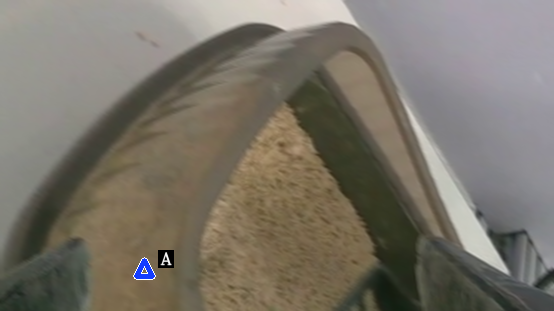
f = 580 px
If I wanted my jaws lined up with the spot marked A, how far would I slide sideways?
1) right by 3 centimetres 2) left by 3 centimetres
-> 2
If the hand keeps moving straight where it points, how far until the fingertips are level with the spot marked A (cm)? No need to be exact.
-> 1 centimetre.
